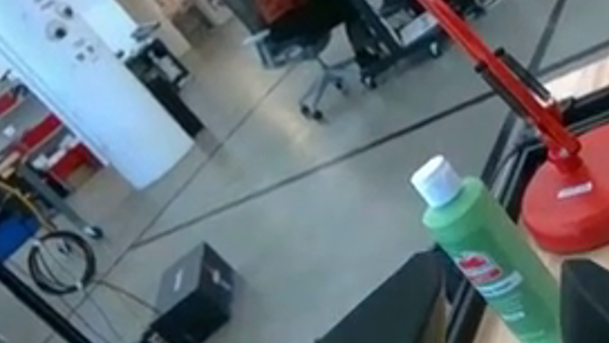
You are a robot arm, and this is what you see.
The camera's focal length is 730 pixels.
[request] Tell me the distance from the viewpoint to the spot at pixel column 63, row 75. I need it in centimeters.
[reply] The depth of the spot at pixel column 63, row 75 is 554.3 centimeters.
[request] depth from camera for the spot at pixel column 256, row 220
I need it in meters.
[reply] The spot at pixel column 256, row 220 appears at a camera distance of 4.021 meters.
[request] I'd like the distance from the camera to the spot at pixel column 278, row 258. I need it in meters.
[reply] The distance from the camera to the spot at pixel column 278, row 258 is 3.397 meters.
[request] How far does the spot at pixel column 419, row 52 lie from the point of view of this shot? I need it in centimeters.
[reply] Seen from the camera, the spot at pixel column 419, row 52 lies at a depth of 433.7 centimeters.
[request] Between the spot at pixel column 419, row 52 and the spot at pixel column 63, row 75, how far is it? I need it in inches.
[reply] Measured in 3D, the distance from the spot at pixel column 63, row 75 to the spot at pixel column 419, row 52 is 105.1 inches.
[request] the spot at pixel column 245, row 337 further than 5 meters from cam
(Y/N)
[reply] N
